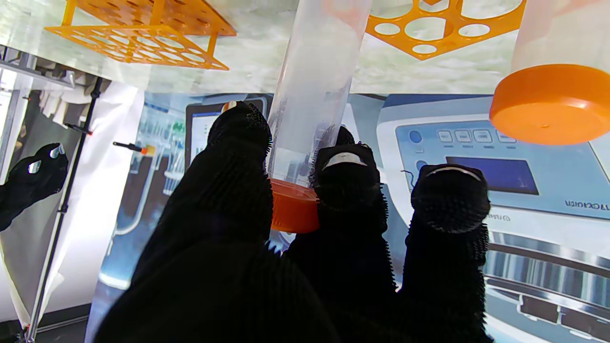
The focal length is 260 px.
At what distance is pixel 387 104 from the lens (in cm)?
62.0

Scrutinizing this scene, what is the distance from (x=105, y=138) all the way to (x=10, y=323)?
11.003 feet

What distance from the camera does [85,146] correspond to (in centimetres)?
128.0

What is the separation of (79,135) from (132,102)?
0.34 metres

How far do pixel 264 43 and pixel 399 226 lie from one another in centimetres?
43.0

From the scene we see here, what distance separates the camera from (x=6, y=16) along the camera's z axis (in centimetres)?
44.5

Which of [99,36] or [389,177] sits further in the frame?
[389,177]

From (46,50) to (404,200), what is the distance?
94.5cm

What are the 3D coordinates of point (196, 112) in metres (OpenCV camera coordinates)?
(-0.414, -0.230, 1.020)

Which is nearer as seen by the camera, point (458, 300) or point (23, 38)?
point (458, 300)

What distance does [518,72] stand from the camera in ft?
0.29

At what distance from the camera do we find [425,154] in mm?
554

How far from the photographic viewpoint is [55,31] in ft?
1.04

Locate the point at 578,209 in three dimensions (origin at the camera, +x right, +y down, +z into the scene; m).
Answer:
(0.459, 0.065, 0.425)

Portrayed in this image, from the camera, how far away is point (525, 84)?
86 mm

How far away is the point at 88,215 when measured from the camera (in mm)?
1255

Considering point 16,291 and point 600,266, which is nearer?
point 600,266
